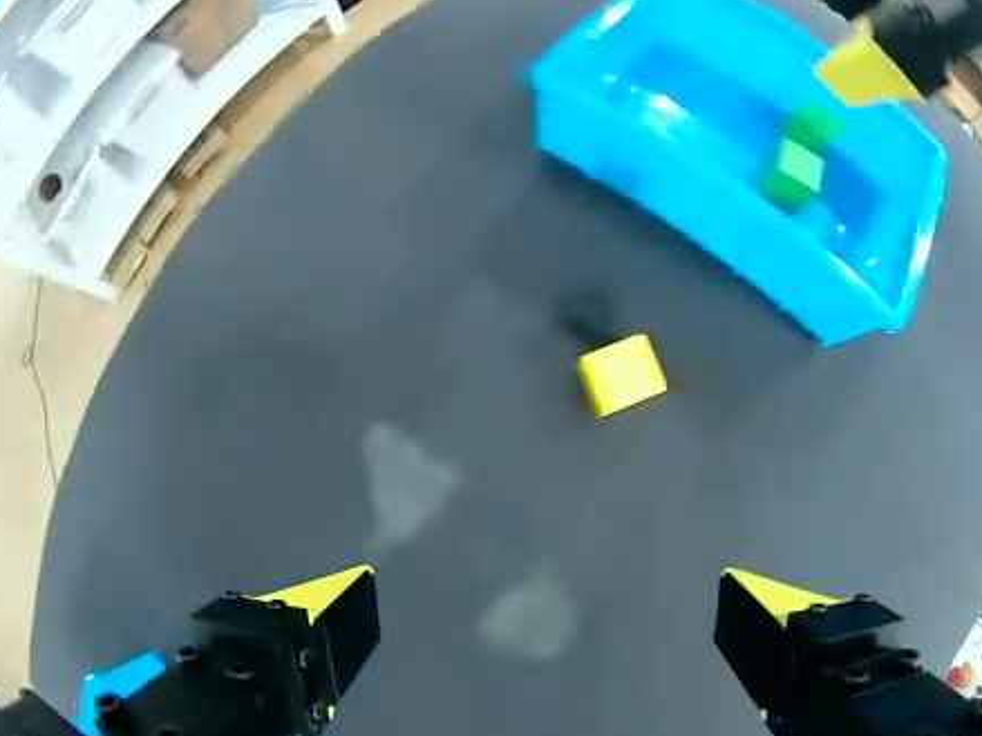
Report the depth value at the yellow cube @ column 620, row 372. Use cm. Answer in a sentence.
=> From the viewpoint of this photo, the yellow cube @ column 620, row 372 is 21.9 cm away.
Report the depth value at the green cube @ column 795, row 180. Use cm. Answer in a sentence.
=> From the viewpoint of this photo, the green cube @ column 795, row 180 is 22.8 cm away.
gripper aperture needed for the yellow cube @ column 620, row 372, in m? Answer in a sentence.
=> Side to side, the width of the yellow cube @ column 620, row 372 is about 0.037 m.
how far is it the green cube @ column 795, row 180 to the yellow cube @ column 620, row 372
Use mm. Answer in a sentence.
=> Measured point to point, the green cube @ column 795, row 180 and the yellow cube @ column 620, row 372 are 163 mm apart.
